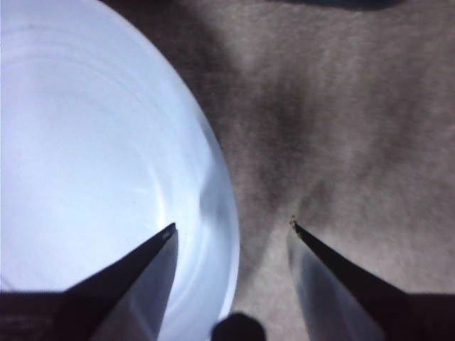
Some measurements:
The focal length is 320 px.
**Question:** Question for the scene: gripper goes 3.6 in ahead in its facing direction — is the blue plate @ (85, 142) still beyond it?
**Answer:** No

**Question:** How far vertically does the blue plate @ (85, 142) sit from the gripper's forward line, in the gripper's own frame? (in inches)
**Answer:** 1.2 in up

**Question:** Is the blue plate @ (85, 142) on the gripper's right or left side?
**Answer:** Left

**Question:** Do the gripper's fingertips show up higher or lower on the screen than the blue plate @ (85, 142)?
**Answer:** Lower

